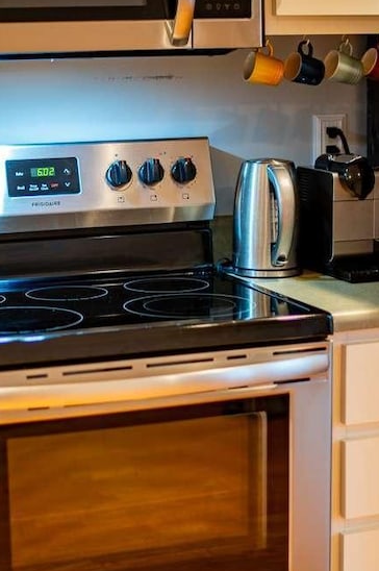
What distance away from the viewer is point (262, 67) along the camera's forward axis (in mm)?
2630

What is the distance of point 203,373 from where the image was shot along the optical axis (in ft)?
7.10

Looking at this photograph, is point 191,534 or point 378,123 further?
point 378,123

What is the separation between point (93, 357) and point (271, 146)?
3.09 ft

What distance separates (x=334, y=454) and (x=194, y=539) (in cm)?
32

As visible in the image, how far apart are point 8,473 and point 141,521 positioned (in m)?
0.26

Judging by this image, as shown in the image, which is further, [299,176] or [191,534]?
[299,176]

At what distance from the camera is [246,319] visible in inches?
86.8

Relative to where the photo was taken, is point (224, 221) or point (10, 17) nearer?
point (10, 17)

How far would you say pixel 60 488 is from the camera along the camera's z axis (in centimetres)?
213

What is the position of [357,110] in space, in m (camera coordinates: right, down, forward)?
(0.38, -0.40, 2.93)

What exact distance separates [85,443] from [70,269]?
1.91 feet

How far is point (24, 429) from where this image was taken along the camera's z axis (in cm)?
208

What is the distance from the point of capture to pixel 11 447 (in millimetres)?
2079

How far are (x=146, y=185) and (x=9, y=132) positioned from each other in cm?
31

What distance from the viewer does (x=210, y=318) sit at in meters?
2.22

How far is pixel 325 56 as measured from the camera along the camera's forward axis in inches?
112

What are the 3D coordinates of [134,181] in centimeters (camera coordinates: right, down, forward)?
(-11, -22, 264)

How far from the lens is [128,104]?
8.94 feet

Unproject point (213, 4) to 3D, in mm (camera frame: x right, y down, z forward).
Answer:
(46, -536, 2442)

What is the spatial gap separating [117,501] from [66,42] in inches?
33.4
